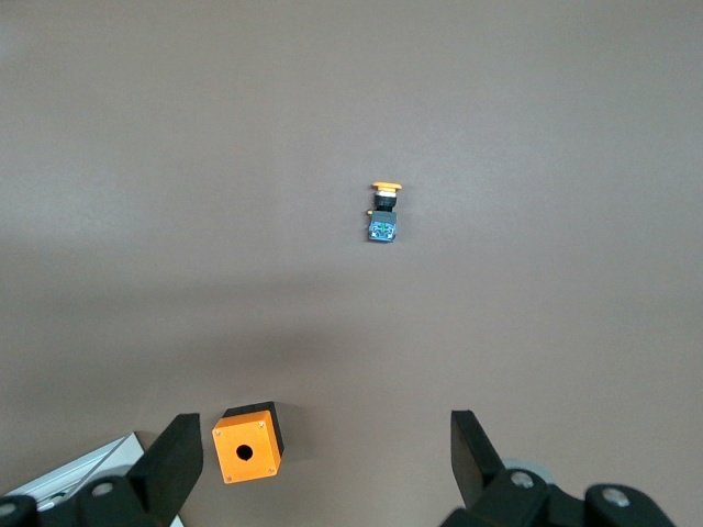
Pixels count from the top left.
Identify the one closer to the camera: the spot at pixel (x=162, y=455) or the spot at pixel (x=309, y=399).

the spot at pixel (x=162, y=455)

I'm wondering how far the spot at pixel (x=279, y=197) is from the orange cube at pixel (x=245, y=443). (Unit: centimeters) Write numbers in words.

thirty-three centimetres

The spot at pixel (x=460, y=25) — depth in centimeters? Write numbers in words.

fifty-six centimetres

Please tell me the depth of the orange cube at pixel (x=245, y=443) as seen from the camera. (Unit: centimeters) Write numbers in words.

fifty-five centimetres

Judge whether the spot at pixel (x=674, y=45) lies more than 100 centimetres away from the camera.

no

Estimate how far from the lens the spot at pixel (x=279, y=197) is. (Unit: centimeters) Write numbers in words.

fifty-eight centimetres

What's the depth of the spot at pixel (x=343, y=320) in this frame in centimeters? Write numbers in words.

sixty centimetres

